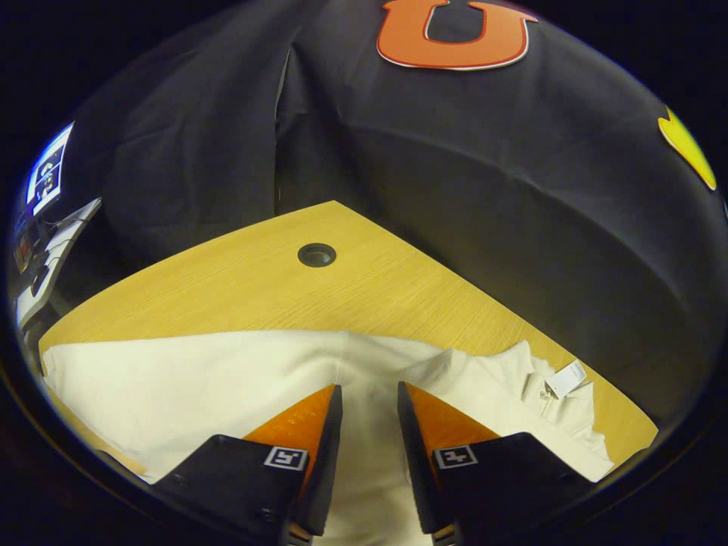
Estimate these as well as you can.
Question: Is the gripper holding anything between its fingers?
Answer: The gripper's fingers are open and do not appear to be holding anything.

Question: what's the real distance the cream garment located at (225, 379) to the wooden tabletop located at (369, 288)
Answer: roughly 21.0 centimeters

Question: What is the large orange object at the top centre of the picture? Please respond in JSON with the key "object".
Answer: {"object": "orange U-shaped piece, resembling a letter"}

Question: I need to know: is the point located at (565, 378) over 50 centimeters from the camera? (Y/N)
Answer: N

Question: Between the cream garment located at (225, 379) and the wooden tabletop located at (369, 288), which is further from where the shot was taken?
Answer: the wooden tabletop

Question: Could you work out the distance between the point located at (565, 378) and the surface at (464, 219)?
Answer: roughly 28.5 centimeters

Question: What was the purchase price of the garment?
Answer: The photo cannot show that.

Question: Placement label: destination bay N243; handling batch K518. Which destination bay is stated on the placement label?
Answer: Bay N243.

